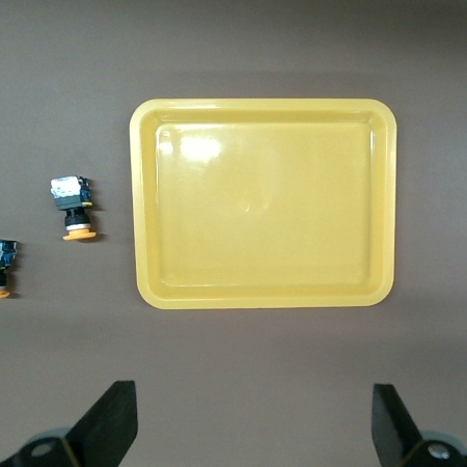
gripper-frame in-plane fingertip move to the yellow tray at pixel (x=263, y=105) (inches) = left: 0.5, up: 7.7
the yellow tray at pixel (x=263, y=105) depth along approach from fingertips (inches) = 14.2
